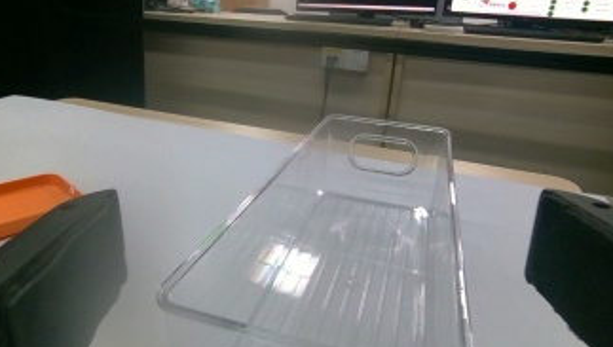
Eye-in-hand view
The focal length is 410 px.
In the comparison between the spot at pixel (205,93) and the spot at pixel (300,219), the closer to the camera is the spot at pixel (300,219).
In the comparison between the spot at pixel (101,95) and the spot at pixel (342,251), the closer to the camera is the spot at pixel (342,251).
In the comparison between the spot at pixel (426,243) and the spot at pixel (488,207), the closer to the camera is the spot at pixel (426,243).
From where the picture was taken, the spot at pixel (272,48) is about 155.5 cm away.
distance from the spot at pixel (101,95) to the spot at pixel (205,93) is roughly 41.1 cm
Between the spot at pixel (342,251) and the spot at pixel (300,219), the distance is 4.0 cm.
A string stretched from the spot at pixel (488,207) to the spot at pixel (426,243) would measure 10.2 cm.
